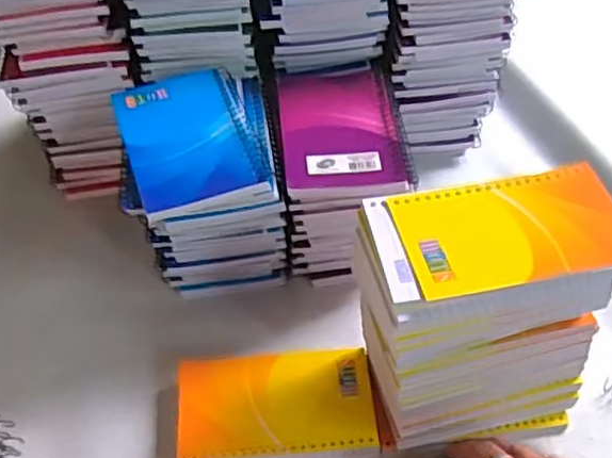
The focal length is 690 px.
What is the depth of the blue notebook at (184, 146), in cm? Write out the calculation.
Opposite edges: (124, 155), (266, 126)
Real size ≈ 10.0 cm
Size in the image = √((266 − 124)² + (155 − 126)²) = 145 px
Distance = focal length × real size ÷ size in the image = 690 × 10.0 ÷ 145 = 47.6 cm
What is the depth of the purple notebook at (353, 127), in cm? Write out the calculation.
Opposite edges: (279, 144), (404, 144)
Real size ≈ 9.1 cm
Size in the image = 404 − 279 = 125 px
Distance = focal length × real size ÷ size in the image = 690 × 9.1 ÷ 125 = 50.2 cm
